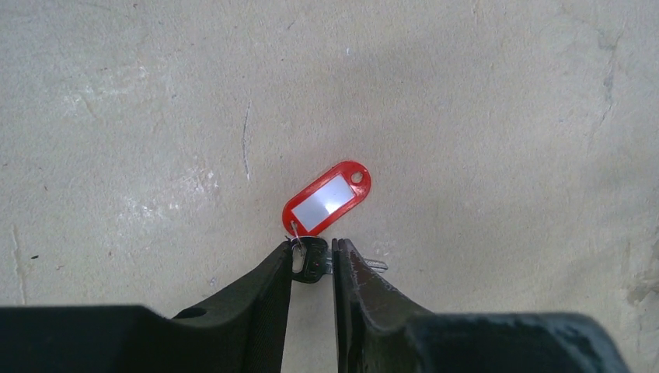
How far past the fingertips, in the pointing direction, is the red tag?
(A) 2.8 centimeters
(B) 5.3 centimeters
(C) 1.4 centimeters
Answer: (A)
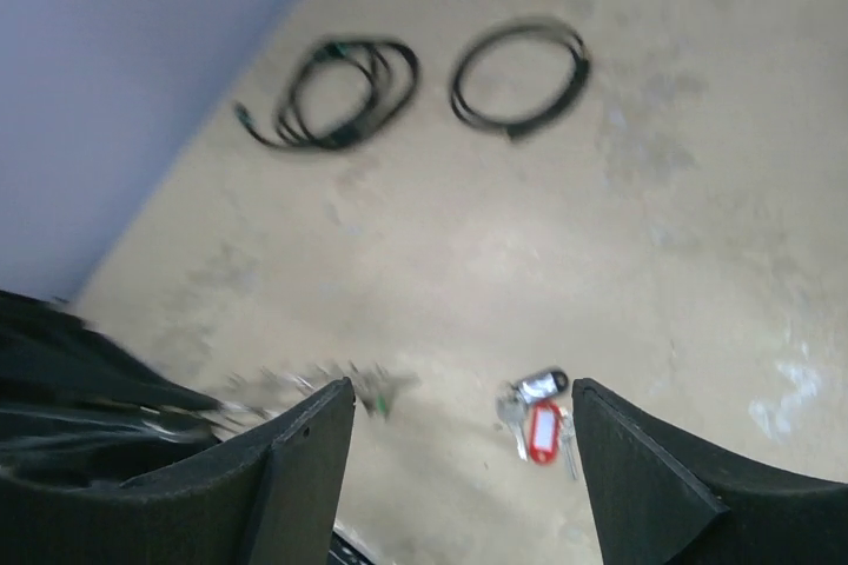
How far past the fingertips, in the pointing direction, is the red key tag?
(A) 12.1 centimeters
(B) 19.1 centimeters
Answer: (A)
